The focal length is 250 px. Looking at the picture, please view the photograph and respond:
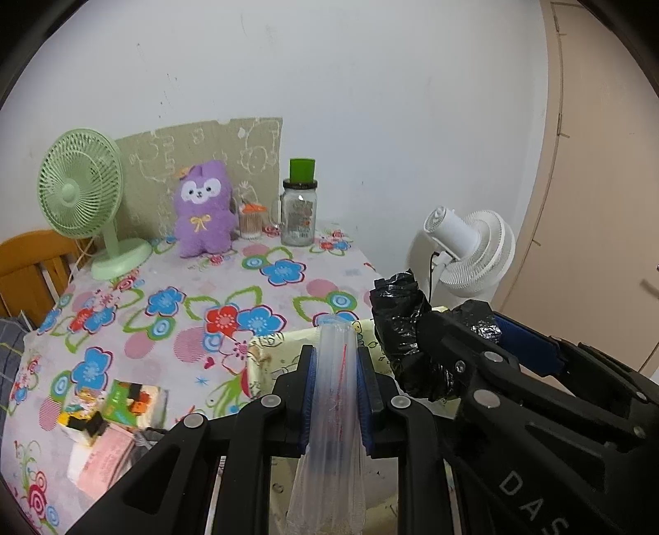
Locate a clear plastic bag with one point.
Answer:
(333, 428)

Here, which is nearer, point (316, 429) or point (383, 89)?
point (316, 429)

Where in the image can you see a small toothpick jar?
(251,222)

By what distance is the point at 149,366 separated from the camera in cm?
25.2

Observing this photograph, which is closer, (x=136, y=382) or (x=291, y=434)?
(x=291, y=434)

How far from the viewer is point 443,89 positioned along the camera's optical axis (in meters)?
0.53

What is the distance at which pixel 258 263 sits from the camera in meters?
0.48

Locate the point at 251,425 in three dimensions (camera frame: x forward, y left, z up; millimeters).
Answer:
(65, 24, -41)

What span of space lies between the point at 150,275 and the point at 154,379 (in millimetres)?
263

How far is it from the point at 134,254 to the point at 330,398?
56.6 cm

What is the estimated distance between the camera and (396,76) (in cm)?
48.9

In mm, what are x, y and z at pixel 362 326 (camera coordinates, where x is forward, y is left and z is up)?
(221, -27, -34)

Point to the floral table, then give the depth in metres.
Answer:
(165,329), 0.308 metres

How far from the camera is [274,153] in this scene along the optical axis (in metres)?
0.55

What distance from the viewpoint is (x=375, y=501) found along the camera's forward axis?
0.529 ft

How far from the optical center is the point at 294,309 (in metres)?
0.38

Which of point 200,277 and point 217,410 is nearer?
point 217,410

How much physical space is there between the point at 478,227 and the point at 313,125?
550 millimetres

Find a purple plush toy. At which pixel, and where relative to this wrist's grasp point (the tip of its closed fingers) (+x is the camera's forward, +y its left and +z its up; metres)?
[203, 210], offset (0.327, 0.265, 0.194)

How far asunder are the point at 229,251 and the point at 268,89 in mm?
398

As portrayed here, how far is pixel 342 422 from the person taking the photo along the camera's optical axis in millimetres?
90

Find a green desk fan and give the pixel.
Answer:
[82,198]
